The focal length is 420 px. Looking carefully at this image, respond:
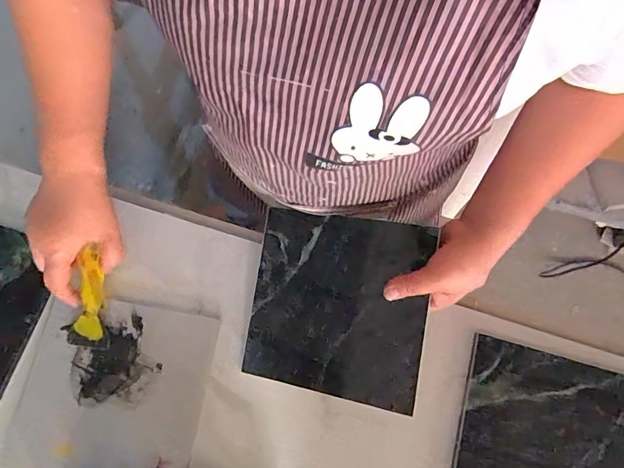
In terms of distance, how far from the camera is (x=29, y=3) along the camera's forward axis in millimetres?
364

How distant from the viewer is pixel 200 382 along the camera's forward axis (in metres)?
0.482

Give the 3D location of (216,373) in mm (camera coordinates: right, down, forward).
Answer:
(-111, 163, 487)

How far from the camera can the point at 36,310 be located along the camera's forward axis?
19.38 inches

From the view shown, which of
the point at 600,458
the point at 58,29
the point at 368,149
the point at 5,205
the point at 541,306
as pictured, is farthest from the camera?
the point at 541,306

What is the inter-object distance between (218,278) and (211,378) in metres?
0.116

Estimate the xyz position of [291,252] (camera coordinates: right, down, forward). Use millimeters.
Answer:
(-23, 22, 476)

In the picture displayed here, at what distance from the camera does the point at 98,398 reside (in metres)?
0.465

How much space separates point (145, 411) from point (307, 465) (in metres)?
0.192

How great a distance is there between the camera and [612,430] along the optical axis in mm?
472

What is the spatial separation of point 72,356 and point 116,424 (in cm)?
9.4

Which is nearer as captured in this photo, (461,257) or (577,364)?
(461,257)

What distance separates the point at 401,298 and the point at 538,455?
24.5 cm

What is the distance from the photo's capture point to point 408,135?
28.1cm

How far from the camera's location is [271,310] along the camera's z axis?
473 millimetres

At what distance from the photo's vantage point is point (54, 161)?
0.405 meters

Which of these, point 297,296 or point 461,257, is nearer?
point 461,257

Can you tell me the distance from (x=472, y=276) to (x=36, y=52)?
1.506 feet

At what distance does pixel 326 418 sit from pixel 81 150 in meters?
0.384

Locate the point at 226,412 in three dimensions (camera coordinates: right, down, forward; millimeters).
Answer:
(-97, 203, 474)

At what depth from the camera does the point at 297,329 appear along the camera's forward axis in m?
0.464

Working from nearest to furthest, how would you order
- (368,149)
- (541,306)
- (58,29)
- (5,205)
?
(368,149)
(58,29)
(5,205)
(541,306)

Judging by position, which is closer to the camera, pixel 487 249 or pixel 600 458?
pixel 487 249
